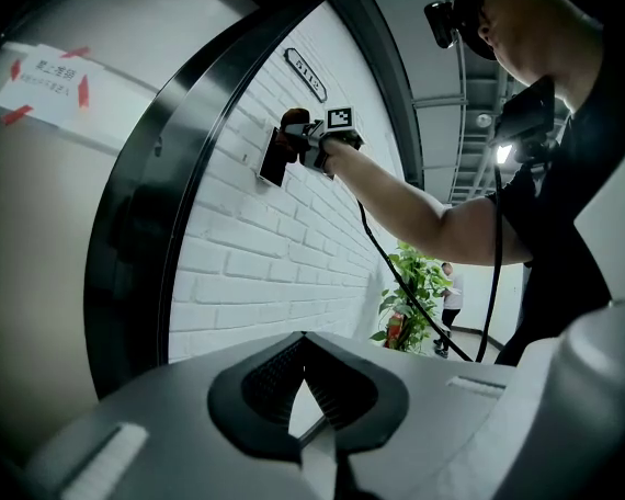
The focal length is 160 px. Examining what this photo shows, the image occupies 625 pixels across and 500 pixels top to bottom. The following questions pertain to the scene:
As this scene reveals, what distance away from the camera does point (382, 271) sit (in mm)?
1621

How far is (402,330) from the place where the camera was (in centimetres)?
128.9

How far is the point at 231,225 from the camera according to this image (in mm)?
340

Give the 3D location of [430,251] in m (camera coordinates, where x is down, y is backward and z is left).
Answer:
(0.002, -0.285, -0.228)

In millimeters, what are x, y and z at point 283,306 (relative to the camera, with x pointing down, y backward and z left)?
(179, -500, 91)

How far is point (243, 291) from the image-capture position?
379mm

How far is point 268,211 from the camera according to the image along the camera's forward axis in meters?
0.419

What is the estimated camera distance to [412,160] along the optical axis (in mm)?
2714

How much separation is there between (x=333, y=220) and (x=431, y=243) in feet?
1.532

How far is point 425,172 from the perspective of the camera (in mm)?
2517

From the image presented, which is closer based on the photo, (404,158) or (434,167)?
(434,167)

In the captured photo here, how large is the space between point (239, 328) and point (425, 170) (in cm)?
341.8

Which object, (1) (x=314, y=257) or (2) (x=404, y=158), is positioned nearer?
(1) (x=314, y=257)

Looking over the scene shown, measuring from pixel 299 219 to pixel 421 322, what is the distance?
54.65 inches

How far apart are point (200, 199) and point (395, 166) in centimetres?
241.2

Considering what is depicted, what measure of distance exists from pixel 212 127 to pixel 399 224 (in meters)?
0.395

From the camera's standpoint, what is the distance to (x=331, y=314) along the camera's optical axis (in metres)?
0.784

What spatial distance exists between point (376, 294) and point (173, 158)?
5.598 ft

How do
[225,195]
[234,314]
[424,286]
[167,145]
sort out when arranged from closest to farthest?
[167,145] < [225,195] < [234,314] < [424,286]

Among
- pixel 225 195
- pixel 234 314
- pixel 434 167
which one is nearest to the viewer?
pixel 225 195

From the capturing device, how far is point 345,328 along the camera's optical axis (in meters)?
0.977

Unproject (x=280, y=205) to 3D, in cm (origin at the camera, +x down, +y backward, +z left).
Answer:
(-12.6, -45.2, 9.0)
